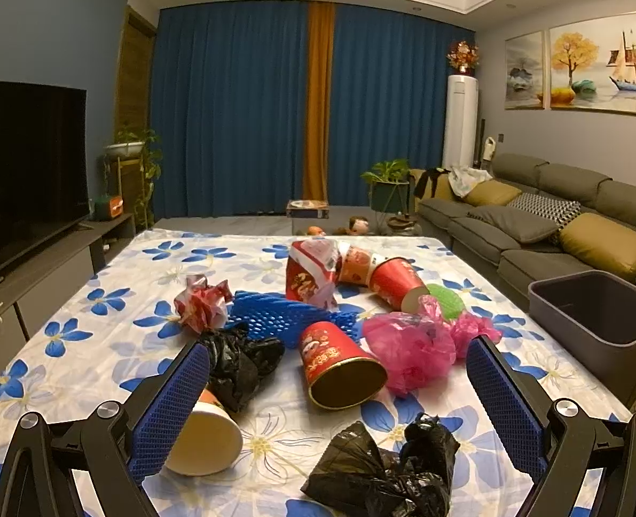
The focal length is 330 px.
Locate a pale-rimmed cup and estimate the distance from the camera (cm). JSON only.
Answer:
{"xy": [206, 439], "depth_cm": 20.8}

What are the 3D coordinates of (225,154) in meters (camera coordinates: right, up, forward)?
(-1.010, 1.114, 3.284)

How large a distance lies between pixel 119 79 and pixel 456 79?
342.0cm

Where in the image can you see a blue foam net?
(289,314)

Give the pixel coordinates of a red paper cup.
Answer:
[342,367]

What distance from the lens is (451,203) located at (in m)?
2.579

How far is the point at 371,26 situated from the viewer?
9.558ft

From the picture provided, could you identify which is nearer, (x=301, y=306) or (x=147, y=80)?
(x=301, y=306)

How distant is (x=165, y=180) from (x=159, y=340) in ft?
11.166

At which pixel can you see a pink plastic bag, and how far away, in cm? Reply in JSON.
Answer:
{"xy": [411, 346], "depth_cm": 31.4}

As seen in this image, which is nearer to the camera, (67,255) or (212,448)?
(212,448)

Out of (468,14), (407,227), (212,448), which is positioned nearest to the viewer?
(212,448)

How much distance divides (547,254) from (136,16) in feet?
12.680

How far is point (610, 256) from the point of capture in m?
1.209

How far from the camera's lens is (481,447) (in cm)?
24.0

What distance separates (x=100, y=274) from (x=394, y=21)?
3.800 m

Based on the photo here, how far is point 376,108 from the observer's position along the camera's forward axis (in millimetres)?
3274

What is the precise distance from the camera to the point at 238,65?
2.948 m

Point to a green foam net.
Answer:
(444, 300)

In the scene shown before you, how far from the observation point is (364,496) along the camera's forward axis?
176 mm

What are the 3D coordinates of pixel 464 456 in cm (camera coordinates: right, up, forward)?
(13.0, -18.2, 23.4)

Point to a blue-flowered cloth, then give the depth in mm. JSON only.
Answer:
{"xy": [257, 447], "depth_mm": 251}

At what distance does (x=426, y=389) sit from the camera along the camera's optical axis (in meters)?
0.323
